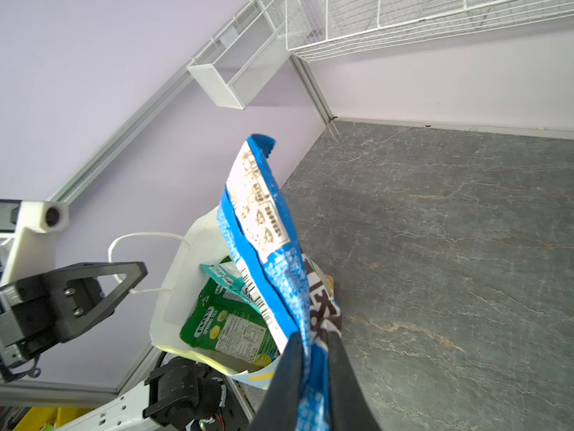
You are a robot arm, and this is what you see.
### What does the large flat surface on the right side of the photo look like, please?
Dark grey, stone-like with pale veins

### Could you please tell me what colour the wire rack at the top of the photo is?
The wire rack is white.

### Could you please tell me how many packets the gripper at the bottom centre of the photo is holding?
The gripper is holding one packet.

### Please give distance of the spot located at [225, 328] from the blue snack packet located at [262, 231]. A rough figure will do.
about 0.31 meters

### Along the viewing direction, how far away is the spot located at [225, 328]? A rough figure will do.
about 0.37 meters

